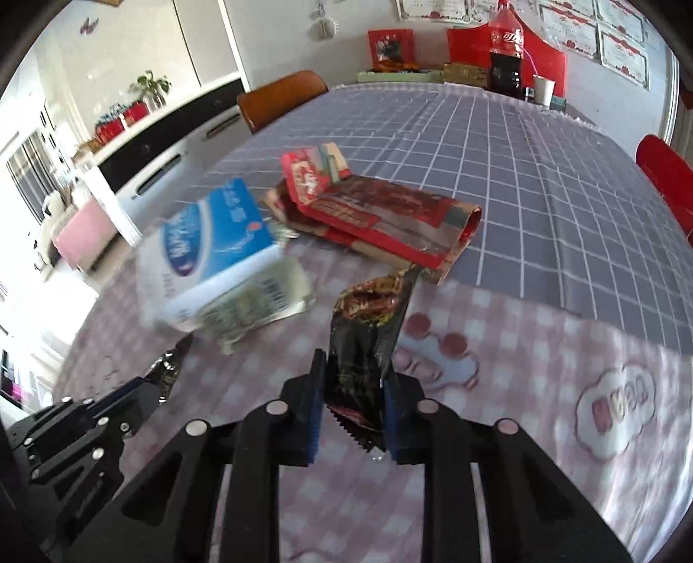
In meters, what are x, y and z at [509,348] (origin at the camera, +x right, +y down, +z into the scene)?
(0.096, 0.035, 0.137)

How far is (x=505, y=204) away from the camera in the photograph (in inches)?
8.41

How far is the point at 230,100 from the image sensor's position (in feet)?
3.251

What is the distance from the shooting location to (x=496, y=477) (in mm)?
49

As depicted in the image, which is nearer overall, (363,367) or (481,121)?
(363,367)

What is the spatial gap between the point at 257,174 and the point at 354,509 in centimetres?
36.9

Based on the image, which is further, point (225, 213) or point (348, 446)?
point (225, 213)

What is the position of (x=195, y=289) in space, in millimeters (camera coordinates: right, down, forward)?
(-104, -1, 158)

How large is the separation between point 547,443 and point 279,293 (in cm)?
18.9

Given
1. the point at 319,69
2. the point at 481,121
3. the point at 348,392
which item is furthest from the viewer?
the point at 319,69

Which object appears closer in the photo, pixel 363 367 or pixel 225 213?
pixel 363 367

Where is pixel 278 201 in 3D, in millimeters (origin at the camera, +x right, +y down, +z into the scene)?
(-65, -82, 230)

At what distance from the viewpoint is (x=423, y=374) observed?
0.457ft

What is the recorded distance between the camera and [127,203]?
710 mm

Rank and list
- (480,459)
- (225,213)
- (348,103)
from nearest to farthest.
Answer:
(480,459)
(225,213)
(348,103)

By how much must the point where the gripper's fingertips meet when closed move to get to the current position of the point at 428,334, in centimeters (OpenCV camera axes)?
(4.6, -1.0, 2.4)

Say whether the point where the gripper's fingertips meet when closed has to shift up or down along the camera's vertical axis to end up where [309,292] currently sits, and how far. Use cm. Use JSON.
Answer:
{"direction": "up", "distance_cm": 3.5}

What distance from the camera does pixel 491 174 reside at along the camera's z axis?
0.247 meters

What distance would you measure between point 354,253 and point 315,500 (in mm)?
169

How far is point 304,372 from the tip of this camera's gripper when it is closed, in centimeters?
3.8

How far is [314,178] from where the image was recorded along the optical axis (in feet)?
0.762

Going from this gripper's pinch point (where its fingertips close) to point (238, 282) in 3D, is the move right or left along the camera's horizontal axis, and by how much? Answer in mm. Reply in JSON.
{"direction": "left", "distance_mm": 71}

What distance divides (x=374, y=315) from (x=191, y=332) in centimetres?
14.9

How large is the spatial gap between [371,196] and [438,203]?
60 millimetres

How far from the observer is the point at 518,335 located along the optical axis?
0.140m

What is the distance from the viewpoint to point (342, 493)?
4.18 inches
